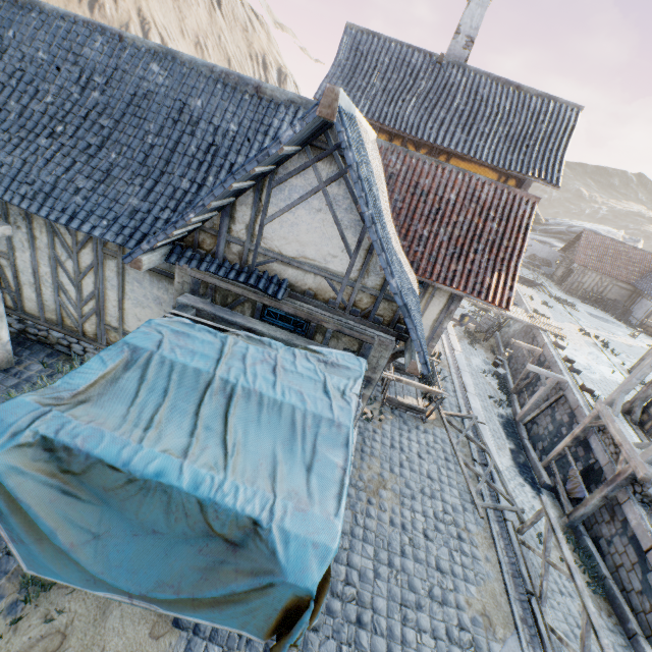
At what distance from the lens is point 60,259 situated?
665 centimetres

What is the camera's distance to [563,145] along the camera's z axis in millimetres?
13039

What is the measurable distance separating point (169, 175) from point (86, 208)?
1.53 metres

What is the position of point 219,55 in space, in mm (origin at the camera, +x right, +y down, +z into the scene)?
(-17767, -45140, 54406)

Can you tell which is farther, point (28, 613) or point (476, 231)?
point (476, 231)

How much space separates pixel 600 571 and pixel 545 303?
21.5 metres

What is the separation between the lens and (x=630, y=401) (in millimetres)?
11469

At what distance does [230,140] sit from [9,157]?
389 cm

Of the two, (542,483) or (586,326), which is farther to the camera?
(586,326)

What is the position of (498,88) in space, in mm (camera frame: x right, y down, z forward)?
(7031, -9685, 13273)

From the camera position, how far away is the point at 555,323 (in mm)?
22625

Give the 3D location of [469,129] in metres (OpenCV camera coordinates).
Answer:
(5.69, -7.80, 12.97)

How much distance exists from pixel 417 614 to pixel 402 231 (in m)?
8.92

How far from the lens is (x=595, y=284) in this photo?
106ft

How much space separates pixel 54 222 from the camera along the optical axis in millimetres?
5719

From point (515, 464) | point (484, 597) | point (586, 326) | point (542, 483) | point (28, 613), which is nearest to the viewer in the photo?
point (28, 613)

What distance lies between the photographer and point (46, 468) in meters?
2.81

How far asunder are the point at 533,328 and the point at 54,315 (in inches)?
932

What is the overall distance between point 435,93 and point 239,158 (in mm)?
11186

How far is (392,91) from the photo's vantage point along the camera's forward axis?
13055mm

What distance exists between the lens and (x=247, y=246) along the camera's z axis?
5.52 m

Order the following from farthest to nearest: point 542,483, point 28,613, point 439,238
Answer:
point 542,483, point 439,238, point 28,613

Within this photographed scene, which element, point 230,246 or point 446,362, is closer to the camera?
point 230,246
